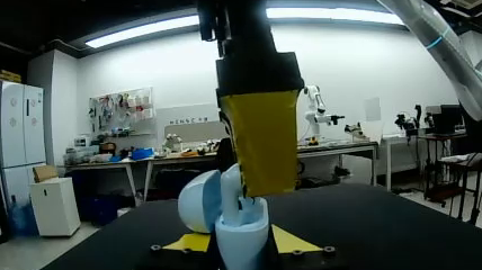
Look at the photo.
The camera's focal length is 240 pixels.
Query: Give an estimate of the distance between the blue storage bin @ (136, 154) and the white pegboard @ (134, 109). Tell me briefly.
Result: I get 77.4 cm.
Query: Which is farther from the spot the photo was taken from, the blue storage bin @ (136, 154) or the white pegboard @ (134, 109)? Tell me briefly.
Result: The white pegboard is further away.
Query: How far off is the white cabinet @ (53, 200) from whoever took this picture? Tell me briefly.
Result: Close to 179.4 cm.
